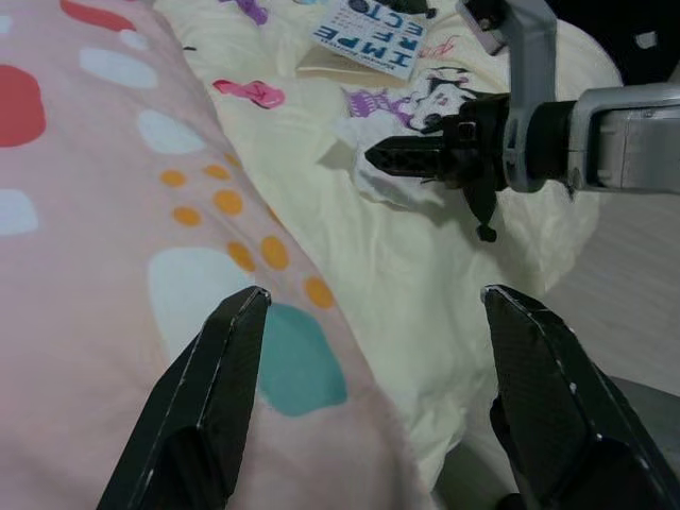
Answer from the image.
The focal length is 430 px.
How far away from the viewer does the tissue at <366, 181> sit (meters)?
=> 0.343 m
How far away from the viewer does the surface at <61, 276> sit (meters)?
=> 0.160 m
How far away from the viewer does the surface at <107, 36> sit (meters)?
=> 0.294 m
